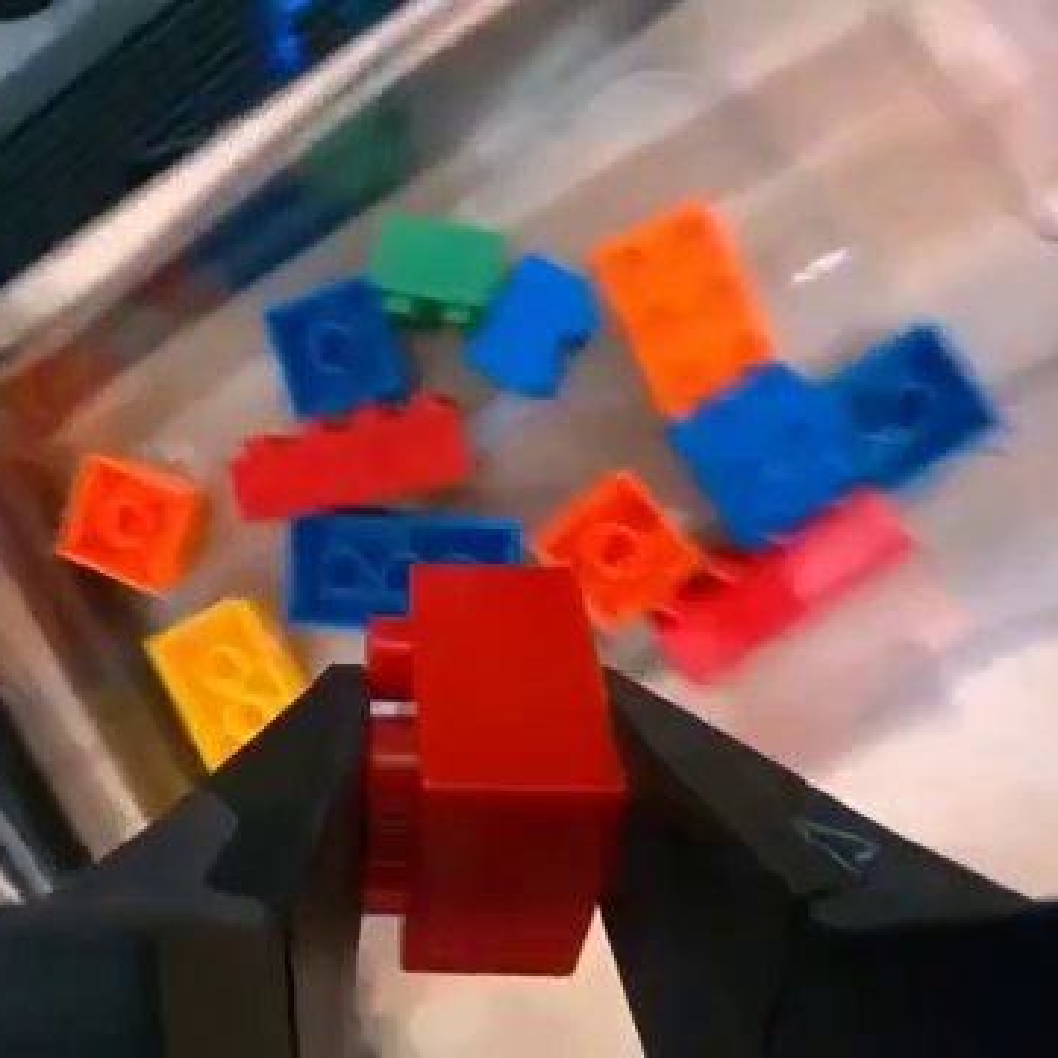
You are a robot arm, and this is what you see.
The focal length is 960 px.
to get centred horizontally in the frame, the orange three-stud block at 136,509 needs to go right.
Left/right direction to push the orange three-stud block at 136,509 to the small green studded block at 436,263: right.
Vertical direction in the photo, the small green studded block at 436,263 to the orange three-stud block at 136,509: down.
